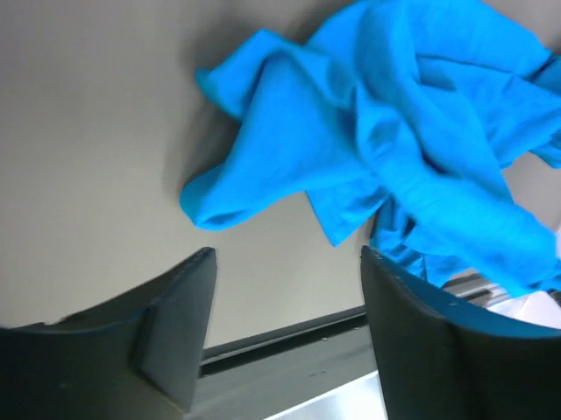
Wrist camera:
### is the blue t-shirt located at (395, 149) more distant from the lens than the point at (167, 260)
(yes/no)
no

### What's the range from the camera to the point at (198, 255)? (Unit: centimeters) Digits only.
13.2

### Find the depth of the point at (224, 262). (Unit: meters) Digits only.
0.284

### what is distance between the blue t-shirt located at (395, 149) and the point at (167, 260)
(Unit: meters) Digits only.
0.180

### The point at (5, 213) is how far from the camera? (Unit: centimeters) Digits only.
18.9

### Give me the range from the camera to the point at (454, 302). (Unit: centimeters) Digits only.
8.6

